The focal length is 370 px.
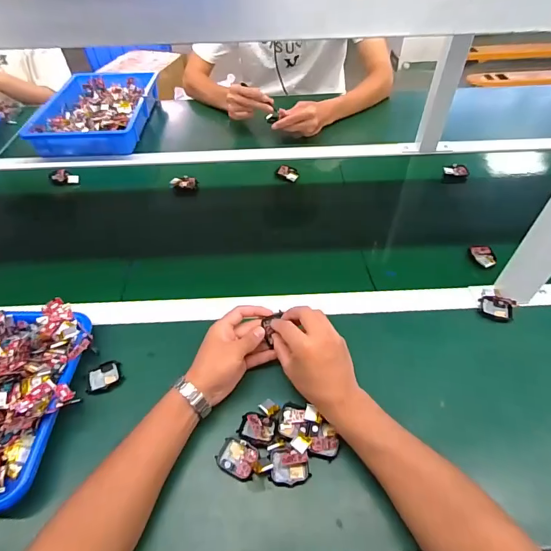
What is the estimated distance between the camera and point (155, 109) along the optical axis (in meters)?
1.016

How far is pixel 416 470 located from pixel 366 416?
6.8cm

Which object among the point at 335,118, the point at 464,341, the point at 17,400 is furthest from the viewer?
the point at 335,118

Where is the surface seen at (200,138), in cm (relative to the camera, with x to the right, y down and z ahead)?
(-22.1, -40.5, 110.6)

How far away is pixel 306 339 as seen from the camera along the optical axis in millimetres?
420

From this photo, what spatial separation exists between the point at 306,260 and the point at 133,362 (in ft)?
1.618

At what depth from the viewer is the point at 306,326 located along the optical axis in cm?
44.1

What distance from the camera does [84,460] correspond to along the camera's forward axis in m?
0.478

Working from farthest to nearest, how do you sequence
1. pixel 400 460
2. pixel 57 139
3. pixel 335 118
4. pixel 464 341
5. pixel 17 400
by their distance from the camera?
pixel 335 118
pixel 57 139
pixel 464 341
pixel 17 400
pixel 400 460

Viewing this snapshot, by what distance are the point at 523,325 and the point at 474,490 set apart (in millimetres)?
290

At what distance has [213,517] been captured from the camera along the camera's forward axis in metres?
0.403

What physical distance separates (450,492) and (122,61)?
2.712 metres

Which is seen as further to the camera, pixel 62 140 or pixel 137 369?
pixel 62 140

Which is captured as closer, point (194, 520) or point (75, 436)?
point (194, 520)

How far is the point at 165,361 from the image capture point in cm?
55.8

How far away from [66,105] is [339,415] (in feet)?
3.256

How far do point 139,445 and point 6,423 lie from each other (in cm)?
16.8

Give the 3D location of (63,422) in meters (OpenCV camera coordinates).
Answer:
(-0.259, 0.179, 0.457)

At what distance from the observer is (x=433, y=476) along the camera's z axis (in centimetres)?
36.7

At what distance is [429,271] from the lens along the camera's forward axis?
3.166 ft

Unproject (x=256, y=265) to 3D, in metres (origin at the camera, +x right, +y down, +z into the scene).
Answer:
(-0.046, -0.024, 0.891)

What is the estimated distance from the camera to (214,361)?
449 mm

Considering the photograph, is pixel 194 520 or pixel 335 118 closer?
pixel 194 520
